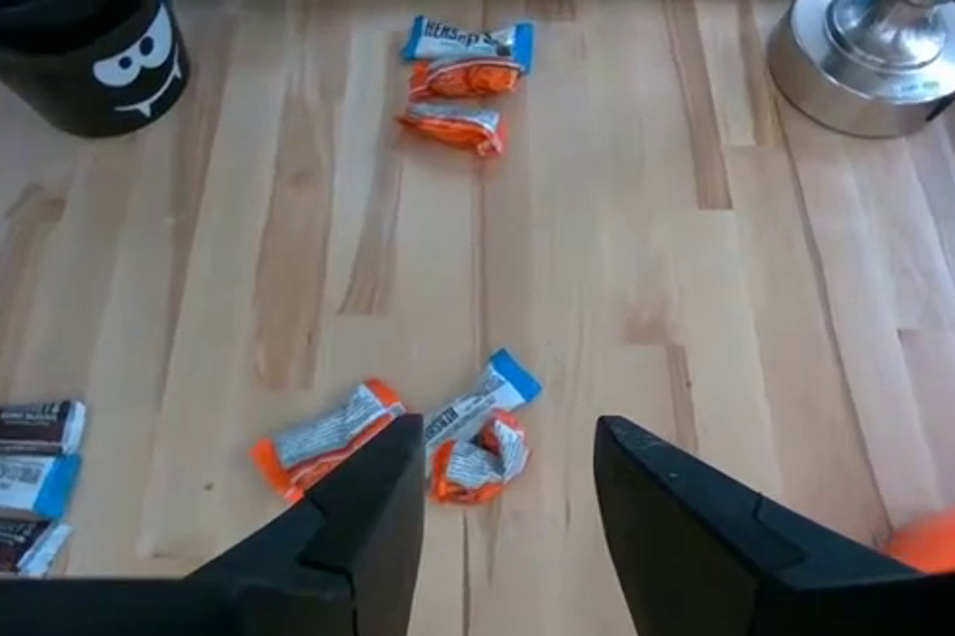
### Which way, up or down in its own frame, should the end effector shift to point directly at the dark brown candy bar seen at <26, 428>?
down

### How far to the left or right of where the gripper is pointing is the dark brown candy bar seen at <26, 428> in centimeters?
25.3 cm to the left

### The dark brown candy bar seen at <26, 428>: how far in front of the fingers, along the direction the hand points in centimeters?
20.8 cm

